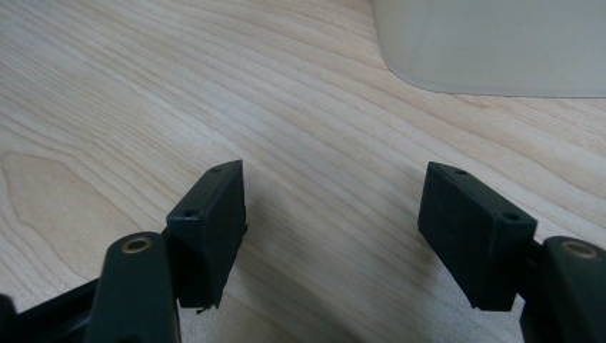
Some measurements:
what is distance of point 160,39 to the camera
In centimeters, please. Approx. 15.5 centimeters
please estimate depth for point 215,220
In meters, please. Approx. 0.070 meters
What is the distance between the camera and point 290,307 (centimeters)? Approx. 9.4 centimeters
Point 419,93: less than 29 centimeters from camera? Yes
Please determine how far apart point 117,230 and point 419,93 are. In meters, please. Approx. 0.130 meters
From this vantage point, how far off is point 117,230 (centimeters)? Approx. 10.6 centimeters
